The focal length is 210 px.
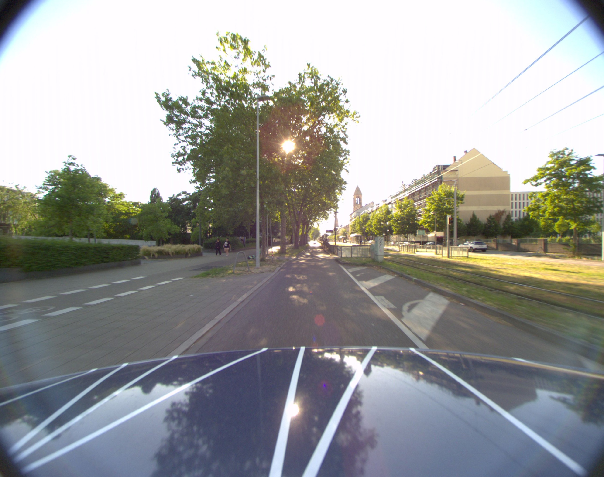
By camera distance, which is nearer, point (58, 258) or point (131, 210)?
point (58, 258)

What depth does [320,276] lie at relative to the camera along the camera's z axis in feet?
29.8

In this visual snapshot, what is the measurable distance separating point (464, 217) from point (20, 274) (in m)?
58.8

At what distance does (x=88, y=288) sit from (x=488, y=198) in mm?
61114

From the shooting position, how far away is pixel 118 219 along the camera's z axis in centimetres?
3979

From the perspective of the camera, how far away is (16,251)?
700 cm

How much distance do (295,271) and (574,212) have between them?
26742 millimetres

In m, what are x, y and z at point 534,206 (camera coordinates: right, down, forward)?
(22.38, -3.28, 20.54)

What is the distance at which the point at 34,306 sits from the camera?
4987 millimetres

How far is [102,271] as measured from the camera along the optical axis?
32.2 feet

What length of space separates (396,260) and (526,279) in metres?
7.37

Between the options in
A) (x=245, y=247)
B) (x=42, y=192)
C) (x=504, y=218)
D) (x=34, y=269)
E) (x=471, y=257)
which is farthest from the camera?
(x=504, y=218)

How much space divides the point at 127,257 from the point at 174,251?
14.6ft

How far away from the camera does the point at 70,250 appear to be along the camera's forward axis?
8.38 m

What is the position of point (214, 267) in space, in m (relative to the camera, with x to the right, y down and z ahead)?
(-4.96, 1.49, 11.93)

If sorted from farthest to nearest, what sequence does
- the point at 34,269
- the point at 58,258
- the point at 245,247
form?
the point at 245,247, the point at 58,258, the point at 34,269

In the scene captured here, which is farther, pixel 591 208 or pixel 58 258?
pixel 591 208

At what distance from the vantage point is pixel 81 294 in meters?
6.05

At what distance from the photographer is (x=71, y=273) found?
8564 millimetres

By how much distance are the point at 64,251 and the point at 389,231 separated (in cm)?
7210

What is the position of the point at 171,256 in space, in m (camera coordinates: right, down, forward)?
(-9.47, 1.13, 15.20)

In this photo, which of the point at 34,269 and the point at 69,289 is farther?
the point at 34,269

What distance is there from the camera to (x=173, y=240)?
4336 cm
